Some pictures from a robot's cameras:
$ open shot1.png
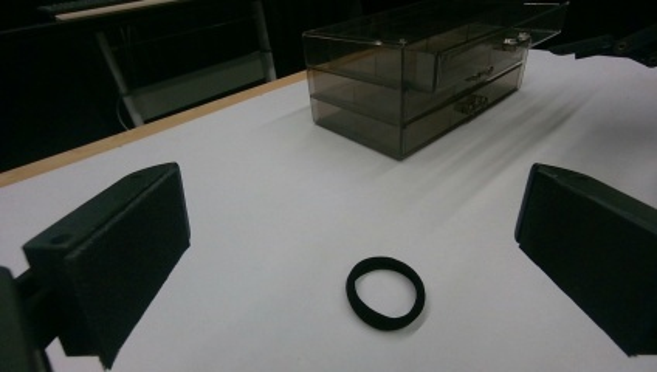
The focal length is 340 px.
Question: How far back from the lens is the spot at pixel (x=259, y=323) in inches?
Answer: 7.6

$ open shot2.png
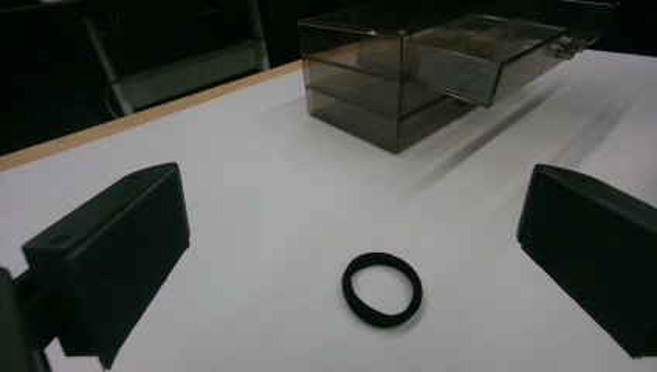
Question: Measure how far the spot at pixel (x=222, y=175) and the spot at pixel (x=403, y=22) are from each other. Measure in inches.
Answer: 11.1

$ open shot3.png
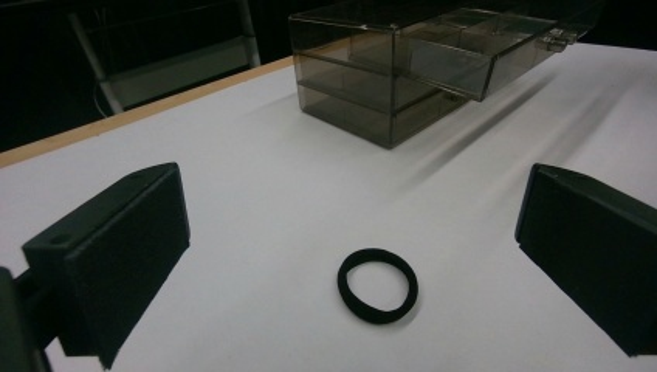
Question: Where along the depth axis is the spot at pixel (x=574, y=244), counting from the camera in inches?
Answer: 3.0

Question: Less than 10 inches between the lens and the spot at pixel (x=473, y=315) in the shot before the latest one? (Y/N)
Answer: Y

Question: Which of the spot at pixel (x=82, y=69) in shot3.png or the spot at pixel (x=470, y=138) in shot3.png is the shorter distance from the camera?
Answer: spot at pixel (x=470, y=138) in shot3.png

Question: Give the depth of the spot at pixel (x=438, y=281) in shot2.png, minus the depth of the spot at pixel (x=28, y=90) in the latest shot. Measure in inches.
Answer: -45.7

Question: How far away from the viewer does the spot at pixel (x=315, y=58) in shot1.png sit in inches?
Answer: 13.6

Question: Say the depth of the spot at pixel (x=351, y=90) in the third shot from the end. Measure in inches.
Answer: 12.9

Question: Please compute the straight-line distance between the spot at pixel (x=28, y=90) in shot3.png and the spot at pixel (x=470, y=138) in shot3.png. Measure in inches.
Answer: 68.7

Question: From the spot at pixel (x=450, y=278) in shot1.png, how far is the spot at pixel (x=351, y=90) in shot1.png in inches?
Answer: 7.9

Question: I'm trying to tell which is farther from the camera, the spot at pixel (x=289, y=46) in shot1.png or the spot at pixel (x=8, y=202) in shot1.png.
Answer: spot at pixel (x=289, y=46) in shot1.png

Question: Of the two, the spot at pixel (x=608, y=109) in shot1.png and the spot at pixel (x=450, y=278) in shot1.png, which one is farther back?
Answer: spot at pixel (x=608, y=109) in shot1.png

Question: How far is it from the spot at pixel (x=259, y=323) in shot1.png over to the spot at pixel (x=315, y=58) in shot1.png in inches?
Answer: 10.3

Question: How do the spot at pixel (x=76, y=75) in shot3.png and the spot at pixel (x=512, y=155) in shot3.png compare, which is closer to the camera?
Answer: spot at pixel (x=512, y=155) in shot3.png

